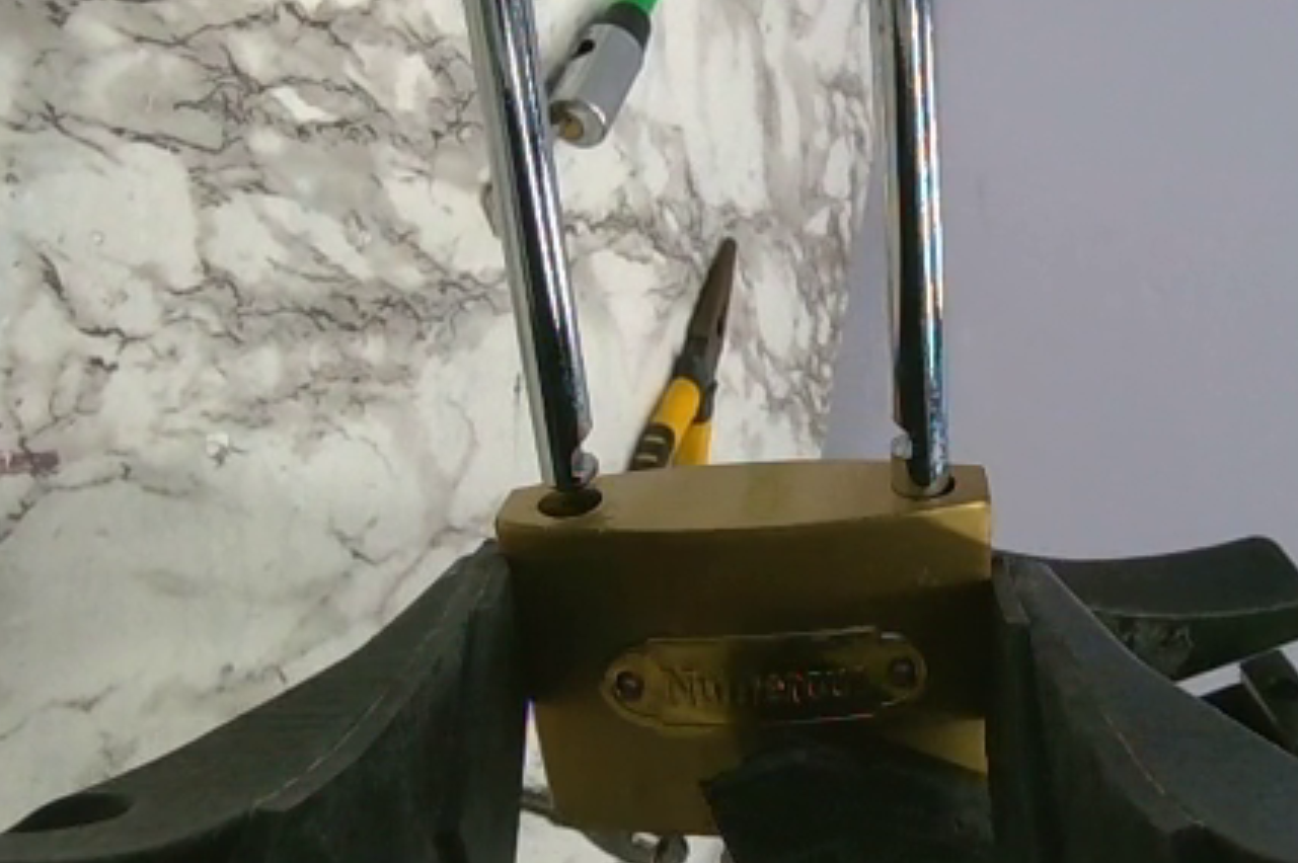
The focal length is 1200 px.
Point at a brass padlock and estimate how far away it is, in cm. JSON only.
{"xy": [709, 612], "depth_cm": 13.5}
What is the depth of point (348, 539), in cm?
32.6
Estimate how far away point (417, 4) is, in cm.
32.2
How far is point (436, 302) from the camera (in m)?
0.351
